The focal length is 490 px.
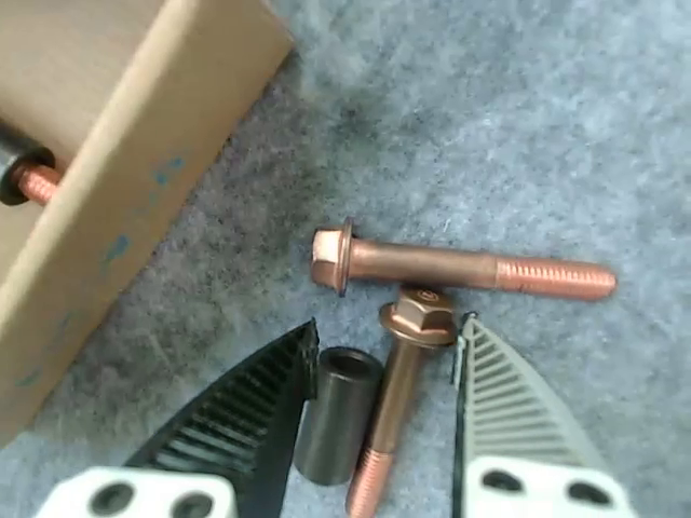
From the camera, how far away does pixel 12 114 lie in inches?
5.92

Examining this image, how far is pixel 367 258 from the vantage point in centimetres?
13.5

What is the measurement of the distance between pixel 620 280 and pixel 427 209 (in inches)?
2.20

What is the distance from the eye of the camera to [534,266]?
0.435 ft

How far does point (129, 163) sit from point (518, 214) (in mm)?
99

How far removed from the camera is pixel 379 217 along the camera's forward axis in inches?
5.57

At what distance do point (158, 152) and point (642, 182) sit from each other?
0.121m

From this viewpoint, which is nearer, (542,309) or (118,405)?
(542,309)

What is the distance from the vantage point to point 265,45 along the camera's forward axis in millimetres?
112

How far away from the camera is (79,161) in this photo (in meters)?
0.091

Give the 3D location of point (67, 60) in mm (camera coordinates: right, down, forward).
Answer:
(-82, -58, 144)

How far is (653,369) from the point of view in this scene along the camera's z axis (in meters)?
0.138

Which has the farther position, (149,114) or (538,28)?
(538,28)

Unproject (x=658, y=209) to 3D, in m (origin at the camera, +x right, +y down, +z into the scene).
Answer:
(0.083, -0.013, 0.130)

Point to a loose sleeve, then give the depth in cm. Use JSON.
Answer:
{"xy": [336, 416], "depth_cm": 14.1}

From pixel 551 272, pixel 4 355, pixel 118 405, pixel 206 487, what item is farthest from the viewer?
pixel 118 405

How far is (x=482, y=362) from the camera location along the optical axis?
4.29 inches

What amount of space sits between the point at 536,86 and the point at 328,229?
0.066 metres
